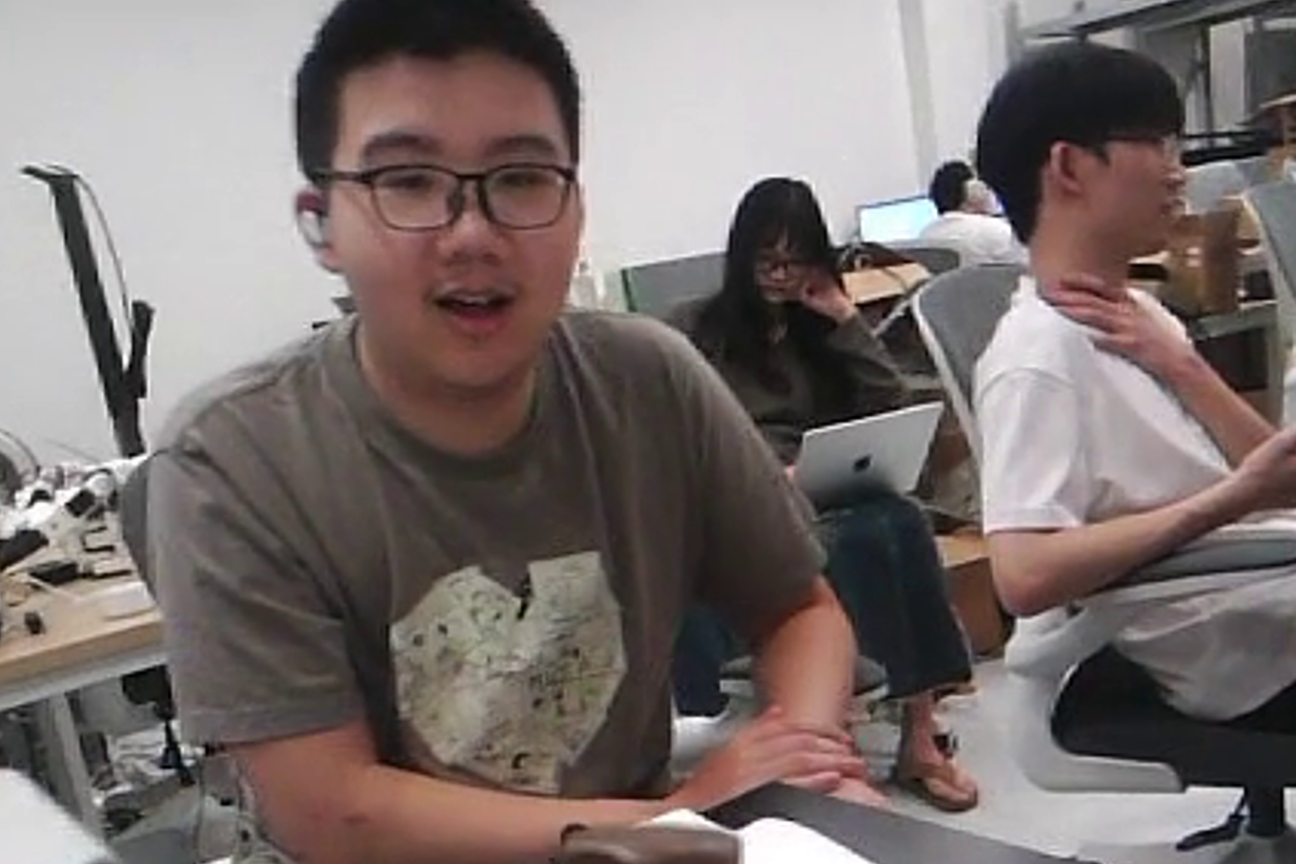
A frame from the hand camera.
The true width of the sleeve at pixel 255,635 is 0.108 m.
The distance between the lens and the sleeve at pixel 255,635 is 1.002 m.
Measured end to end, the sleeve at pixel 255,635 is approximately 0.194 m.
